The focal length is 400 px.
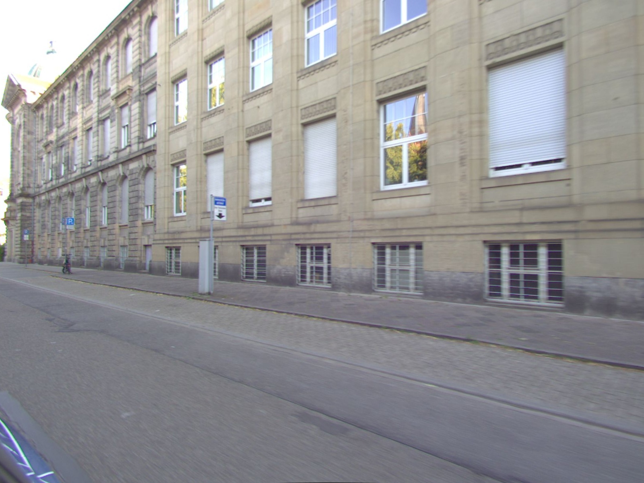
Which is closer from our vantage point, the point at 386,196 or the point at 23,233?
the point at 386,196

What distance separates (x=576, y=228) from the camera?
808cm

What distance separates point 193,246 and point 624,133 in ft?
53.3

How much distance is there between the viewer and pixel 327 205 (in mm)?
13162

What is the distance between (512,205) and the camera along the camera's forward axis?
9.16 meters

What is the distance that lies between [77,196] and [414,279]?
29.8 meters

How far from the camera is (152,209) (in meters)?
23.8

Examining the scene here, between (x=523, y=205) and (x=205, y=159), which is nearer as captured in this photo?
(x=523, y=205)

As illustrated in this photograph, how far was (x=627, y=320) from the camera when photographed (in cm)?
745

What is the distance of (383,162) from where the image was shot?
1203 centimetres

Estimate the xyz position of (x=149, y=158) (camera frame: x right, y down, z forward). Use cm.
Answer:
(-969, -454, 2274)

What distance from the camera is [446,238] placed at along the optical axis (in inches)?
393

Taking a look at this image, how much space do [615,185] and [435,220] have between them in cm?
387

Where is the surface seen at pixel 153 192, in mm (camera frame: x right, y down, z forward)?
(-9149, -2608, 22080)

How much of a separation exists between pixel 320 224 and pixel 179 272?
32.2 ft

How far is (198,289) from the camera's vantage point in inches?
594

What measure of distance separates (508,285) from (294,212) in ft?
23.8

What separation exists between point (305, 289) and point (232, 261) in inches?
165

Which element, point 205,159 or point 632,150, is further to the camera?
point 205,159

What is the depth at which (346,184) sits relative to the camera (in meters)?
12.4

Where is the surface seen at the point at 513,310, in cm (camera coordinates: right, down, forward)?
(426, 150, 883)

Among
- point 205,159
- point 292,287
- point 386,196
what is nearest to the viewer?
point 386,196

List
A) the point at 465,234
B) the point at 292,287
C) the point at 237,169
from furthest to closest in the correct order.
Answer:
1. the point at 237,169
2. the point at 292,287
3. the point at 465,234
